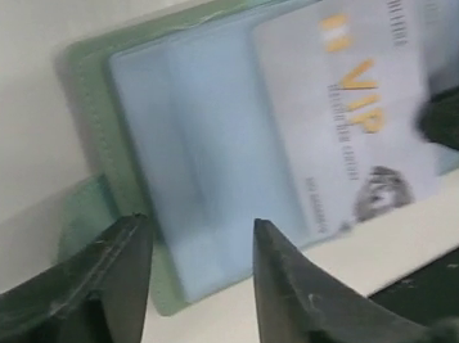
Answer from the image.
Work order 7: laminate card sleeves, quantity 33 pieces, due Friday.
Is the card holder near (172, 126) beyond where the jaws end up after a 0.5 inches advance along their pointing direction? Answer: Yes.
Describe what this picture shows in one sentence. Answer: A blurry close-up shows a pale blue and green rectangular item with a white card marked VIP in gold on it, with dark gripper fingers at the bottom edge.
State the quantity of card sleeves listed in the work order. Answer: The work order lists 33 pieces.
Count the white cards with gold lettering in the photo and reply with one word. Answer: One
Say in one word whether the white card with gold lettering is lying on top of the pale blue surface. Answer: Yes
